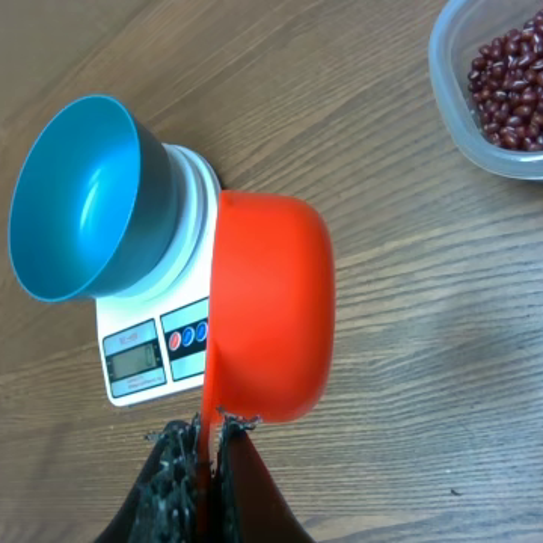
the white scale at (x=153, y=317) offset left or right of the gripper	left by 5.6 centimetres
the light blue bowl at (x=95, y=193) forward offset from the gripper tips along the gripper's pointing direction	37.1 centimetres
the white scale at (x=153, y=317) z distance from camera	40.9 centimetres
required lateral move for the light blue bowl at (x=95, y=193)	left
